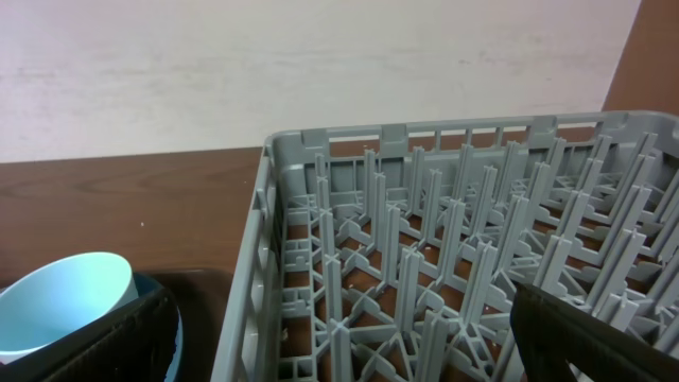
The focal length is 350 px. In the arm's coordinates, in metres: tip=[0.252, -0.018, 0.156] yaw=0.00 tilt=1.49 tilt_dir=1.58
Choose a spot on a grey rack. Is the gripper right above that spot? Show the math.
Grey rack: at (445, 233)
Going straight down, the gripper lands: below the image
Error right in the image ≈ 0.091 m
Error up in the image ≈ 0.188 m
Image right, in the arm's axes = (cos(yaw), sin(yaw)) = (cos(0.00), sin(0.00)) = (1.000, 0.000)
Image up, in the arm's axes = (-sin(yaw), cos(yaw)) = (0.000, 1.000)
Move = error right × image right + error up × image up = 0.091 × (1.000, 0.000) + 0.188 × (0.000, 1.000) = (0.091, 0.188) m
Goal = tip + move = (0.252, -0.018) + (0.091, 0.188) = (0.343, 0.170) m
Length of the move = √(0.091² + 0.188²) = 0.209 m
Lined up (within 0.02 m)? 0.209 ≥ 0.02, so no
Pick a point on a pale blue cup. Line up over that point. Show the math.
Pale blue cup: at (63, 302)
Going straight down, the gripper lands: below the image
Error right in the image ≈ -0.190 m
Error up in the image ≈ 0.096 m
Image right, in the arm's axes = (cos(yaw), sin(yaw)) = (cos(0.00), sin(0.00)) = (1.000, 0.000)
Image up, in the arm's axes = (-sin(yaw), cos(yaw)) = (0.000, 1.000)
Move = error right × image right + error up × image up = -0.190 × (1.000, 0.000) + 0.096 × (0.000, 1.000) = (-0.190, 0.096) m
Goal = tip + move = (0.252, -0.018) + (-0.190, 0.096) = (0.062, 0.078) m
Length of the move = √((-0.190)² + 0.096²) = 0.213 m
Already lined up (within 0.02 m)? 0.213 ≥ 0.02, so no
